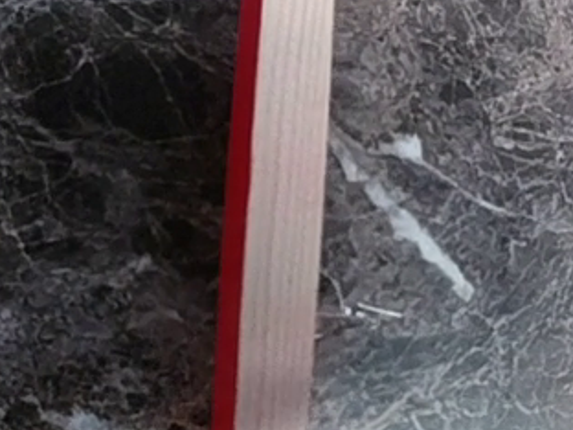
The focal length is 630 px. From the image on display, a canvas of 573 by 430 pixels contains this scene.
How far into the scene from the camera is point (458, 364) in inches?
6.15

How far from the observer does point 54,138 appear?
0.413 feet

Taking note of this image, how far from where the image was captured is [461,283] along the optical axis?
15.7 cm

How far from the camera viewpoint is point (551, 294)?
0.167 m

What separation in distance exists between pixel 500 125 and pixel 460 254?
1.45 inches

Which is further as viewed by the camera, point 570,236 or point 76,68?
point 570,236

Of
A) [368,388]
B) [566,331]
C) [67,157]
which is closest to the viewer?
[67,157]

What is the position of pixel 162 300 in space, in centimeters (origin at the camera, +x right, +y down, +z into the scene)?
(-2.7, 1.8, 13.3)

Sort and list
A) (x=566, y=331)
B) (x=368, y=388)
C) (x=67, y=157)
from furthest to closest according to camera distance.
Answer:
1. (x=566, y=331)
2. (x=368, y=388)
3. (x=67, y=157)

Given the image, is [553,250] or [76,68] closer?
[76,68]

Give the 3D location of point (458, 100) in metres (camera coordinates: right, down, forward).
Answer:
(0.044, -0.030, 0.158)

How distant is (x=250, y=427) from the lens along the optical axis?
13.6 cm

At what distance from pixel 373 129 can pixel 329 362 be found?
5.6cm

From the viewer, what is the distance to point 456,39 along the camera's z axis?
158mm

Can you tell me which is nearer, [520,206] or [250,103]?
[250,103]

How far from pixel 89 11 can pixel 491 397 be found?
0.139 metres

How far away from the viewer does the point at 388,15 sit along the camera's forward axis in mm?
152

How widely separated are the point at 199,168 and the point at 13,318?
0.051 m

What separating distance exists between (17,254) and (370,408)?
0.293ft

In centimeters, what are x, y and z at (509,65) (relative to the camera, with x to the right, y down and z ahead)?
(6.2, -4.1, 16.4)

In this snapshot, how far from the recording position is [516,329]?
0.533 feet

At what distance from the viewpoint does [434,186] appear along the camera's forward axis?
0.155 metres
